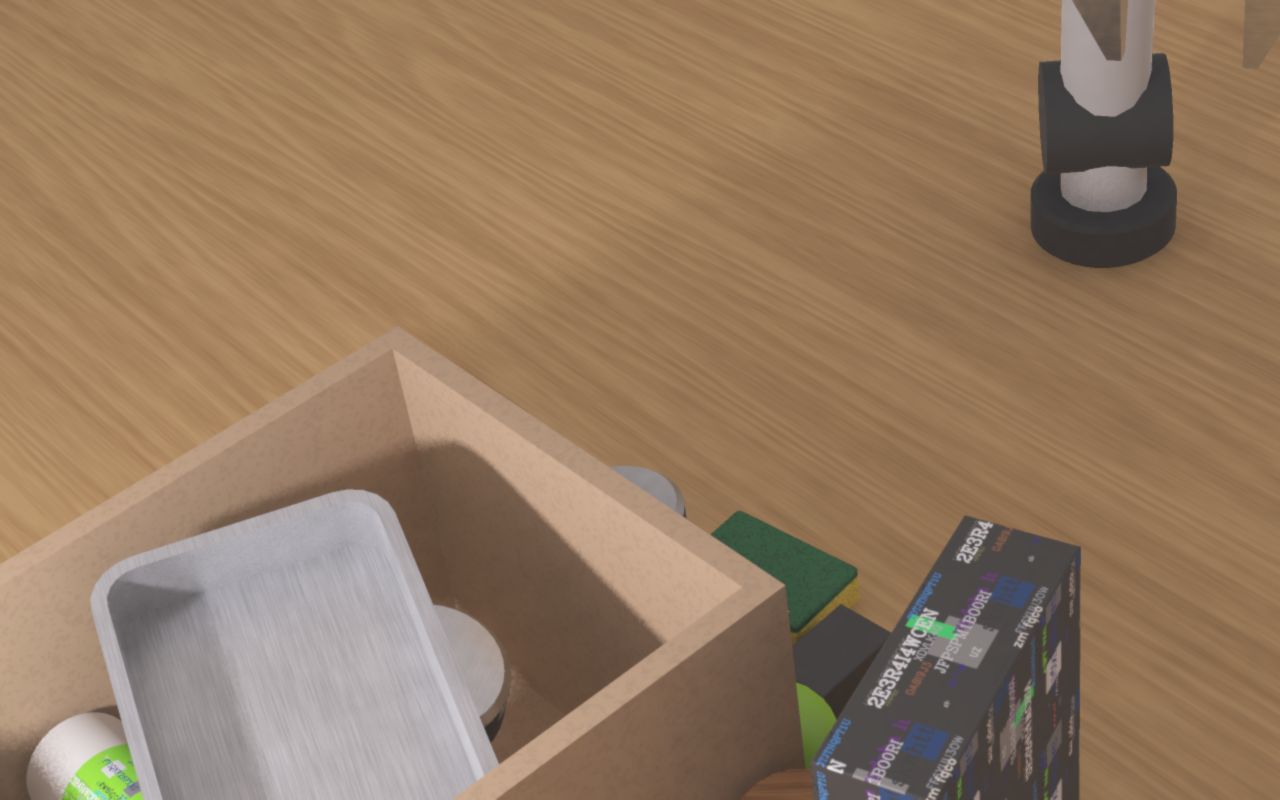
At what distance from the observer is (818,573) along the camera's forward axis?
4.246ft

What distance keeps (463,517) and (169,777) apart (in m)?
0.250

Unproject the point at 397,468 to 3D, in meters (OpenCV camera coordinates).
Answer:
(-0.134, 0.038, 1.229)

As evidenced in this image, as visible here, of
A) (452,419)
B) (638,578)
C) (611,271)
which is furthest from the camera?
(611,271)

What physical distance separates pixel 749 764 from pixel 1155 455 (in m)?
0.437

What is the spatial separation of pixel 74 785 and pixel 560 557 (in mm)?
268

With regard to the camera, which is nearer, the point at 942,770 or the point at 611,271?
the point at 942,770

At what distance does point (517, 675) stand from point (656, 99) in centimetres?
62.5

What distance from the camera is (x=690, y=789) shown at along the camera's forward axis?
103.3 centimetres

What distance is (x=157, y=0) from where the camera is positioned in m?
1.996

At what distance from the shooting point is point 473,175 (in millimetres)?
1712

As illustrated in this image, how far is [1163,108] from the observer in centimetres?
146.0

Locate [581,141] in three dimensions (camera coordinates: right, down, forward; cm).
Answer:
(-4.5, -20.1, 173.1)

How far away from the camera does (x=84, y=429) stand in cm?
152.7

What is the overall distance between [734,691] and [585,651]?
18.7cm

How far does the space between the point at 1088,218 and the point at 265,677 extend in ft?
2.298

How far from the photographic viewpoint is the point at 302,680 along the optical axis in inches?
42.50

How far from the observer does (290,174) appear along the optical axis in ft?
5.726

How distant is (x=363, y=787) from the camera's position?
103.6cm

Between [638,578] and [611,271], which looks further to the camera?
[611,271]

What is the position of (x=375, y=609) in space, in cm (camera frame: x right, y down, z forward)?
(-13.2, 10.4, 110.7)

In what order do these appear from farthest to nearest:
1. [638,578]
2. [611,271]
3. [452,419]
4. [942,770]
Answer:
1. [611,271]
2. [452,419]
3. [638,578]
4. [942,770]
